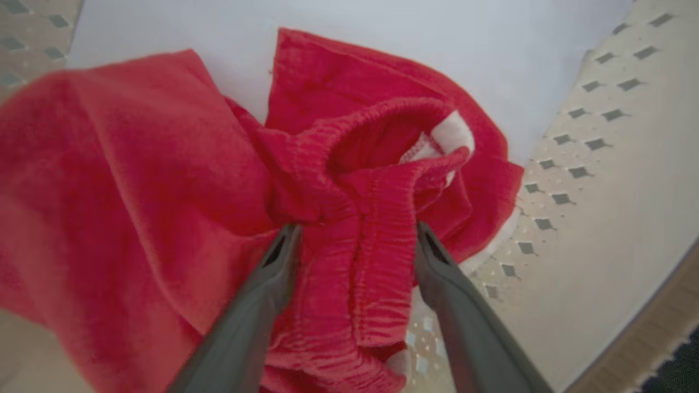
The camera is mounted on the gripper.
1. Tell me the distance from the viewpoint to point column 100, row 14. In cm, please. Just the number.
10.5
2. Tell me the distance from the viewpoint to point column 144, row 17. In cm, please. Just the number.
11.0
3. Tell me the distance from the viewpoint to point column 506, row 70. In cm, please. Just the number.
13.4
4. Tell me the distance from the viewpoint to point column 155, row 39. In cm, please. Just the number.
11.4
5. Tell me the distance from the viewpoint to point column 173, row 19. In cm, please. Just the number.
11.3
